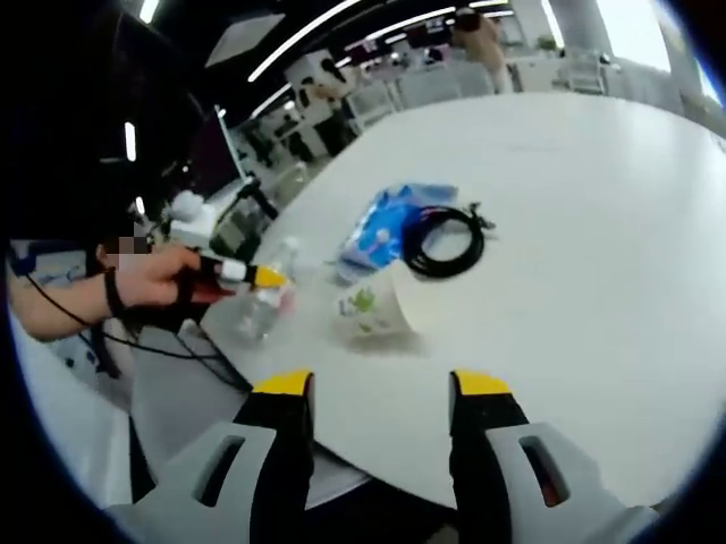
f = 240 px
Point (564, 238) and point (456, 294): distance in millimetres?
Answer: Roughly 156 millimetres.
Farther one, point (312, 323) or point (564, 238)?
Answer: Point (312, 323).
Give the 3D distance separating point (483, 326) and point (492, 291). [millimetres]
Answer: Roughly 42 millimetres.
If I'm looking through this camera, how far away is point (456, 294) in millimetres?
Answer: Roughly 250 millimetres.
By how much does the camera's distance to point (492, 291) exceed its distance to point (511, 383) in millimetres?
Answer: Roughly 68 millimetres.
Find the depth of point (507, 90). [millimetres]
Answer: Roughly 1931 millimetres.
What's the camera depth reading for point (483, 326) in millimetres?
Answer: Roughly 209 millimetres.
